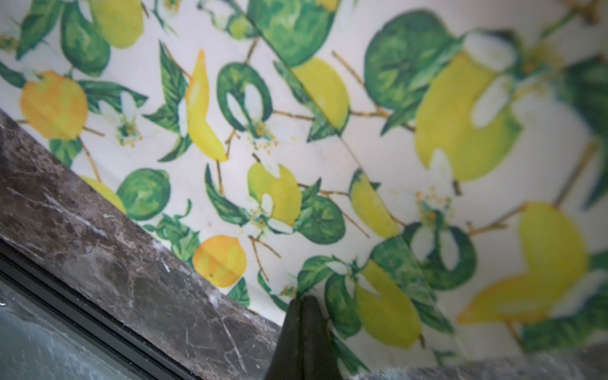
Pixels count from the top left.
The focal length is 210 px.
What's the camera depth reading for the spot at (86,99)?
9.1 centimetres

How much distance separates the camera from the spot at (109,266)?
14.4 centimetres

The spot at (130,106) and the spot at (205,330): which is further from the camera?
the spot at (205,330)

If I'm looking through this camera, how far away is the spot at (116,134)?
9.3 centimetres

What's the range from the camera to the spot at (357,184)?
7.4 centimetres

camera to the spot at (543,363) distance pls
8.3 centimetres

